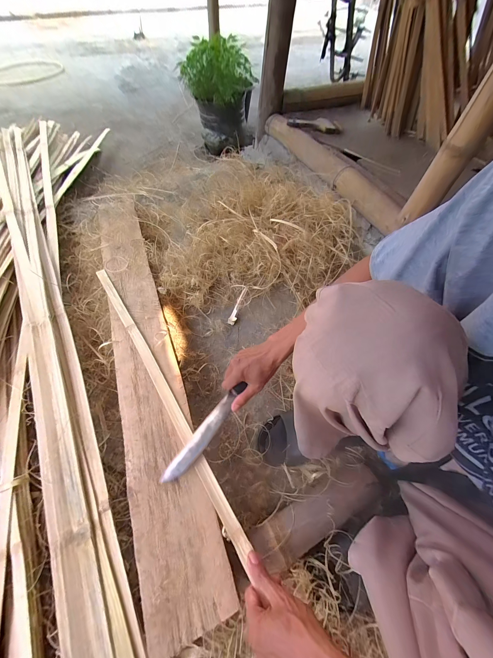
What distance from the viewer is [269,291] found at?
772mm

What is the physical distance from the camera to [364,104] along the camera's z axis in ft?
3.463

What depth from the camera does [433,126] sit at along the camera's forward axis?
900mm

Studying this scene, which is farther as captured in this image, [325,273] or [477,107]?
[325,273]

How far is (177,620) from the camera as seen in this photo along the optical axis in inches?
12.87

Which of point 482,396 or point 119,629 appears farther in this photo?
point 119,629

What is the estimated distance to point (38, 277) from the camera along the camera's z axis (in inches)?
24.12

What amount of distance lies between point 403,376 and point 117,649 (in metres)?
0.544

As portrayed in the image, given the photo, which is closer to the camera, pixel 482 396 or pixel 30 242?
pixel 482 396

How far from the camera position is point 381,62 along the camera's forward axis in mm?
1015

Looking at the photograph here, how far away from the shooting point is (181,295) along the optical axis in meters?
0.717

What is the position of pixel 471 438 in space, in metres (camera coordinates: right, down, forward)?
(0.245, 0.119, 0.267)

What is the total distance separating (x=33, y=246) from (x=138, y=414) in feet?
2.006

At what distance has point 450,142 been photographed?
1.729 feet

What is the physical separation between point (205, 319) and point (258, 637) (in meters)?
0.589

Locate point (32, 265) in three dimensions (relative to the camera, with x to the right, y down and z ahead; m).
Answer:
(-0.569, -0.169, 0.649)

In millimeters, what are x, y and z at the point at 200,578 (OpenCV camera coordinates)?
(-66, 359, 352)

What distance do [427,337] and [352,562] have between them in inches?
14.15

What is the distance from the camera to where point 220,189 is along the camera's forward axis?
0.870m

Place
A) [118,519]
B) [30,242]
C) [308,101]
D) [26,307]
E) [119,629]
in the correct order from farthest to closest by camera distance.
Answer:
[308,101] > [30,242] > [26,307] > [118,519] > [119,629]

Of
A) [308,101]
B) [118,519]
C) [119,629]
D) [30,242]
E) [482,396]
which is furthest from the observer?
[308,101]

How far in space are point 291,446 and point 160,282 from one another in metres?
0.534

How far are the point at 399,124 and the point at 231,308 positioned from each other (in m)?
1.032
